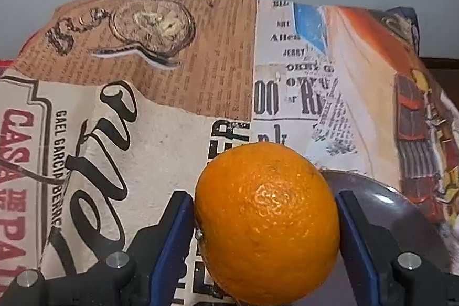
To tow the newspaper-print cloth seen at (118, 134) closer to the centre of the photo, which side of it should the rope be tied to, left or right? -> right
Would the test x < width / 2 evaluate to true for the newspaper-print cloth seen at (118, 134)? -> yes
